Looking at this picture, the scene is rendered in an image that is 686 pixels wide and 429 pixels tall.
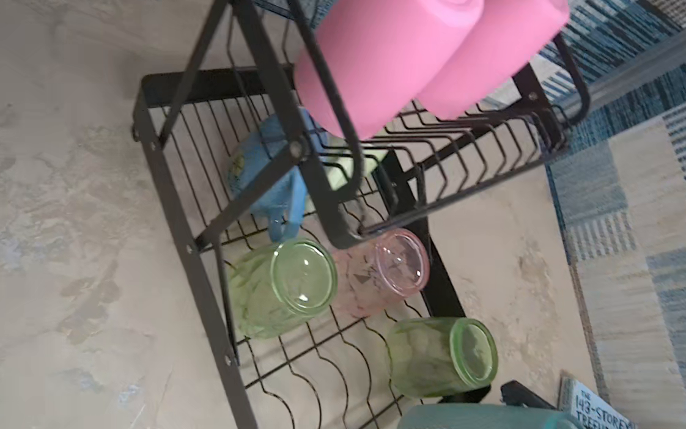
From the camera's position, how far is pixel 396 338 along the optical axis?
474 millimetres

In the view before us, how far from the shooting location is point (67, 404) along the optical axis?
304mm

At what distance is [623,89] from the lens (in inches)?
31.74

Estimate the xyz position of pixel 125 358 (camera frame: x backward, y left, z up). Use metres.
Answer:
(-0.338, 0.192, -0.118)

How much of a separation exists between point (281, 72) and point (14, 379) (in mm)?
302

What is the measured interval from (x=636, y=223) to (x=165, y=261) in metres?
0.774

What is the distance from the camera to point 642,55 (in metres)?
0.776

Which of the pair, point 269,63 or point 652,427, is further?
point 652,427

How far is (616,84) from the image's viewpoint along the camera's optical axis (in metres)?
0.811

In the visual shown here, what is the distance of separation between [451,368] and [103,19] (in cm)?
50.0

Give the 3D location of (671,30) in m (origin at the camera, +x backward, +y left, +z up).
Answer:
(-0.744, -0.531, 0.281)

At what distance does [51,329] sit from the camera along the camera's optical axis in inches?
12.32

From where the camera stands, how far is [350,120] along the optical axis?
180 mm

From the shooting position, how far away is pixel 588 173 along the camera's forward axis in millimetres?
839

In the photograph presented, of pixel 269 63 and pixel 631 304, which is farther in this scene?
pixel 631 304

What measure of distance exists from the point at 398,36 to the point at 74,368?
0.337 meters

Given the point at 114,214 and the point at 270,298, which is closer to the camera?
the point at 270,298

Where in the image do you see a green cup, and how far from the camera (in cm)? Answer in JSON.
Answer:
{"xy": [439, 357], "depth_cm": 42.2}
